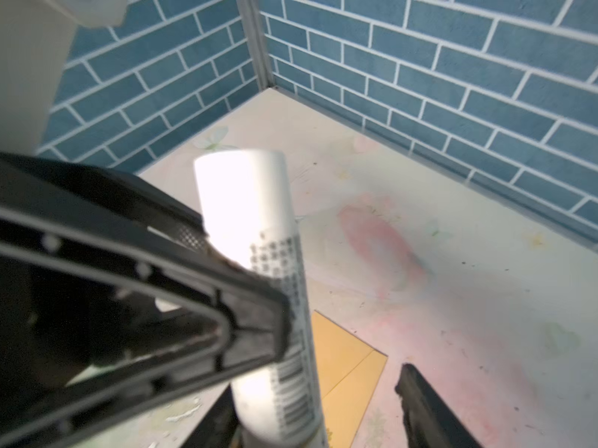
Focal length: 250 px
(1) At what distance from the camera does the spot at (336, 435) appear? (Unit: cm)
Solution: Depth: 27.0 cm.
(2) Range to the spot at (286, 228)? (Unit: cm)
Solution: 6.3 cm, roughly.
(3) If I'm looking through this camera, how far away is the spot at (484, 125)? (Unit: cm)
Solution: It's about 38.3 cm away.
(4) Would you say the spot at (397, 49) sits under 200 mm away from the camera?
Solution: no
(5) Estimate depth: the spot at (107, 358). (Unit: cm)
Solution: Estimated at 9.6 cm.
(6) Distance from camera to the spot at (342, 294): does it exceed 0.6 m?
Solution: no
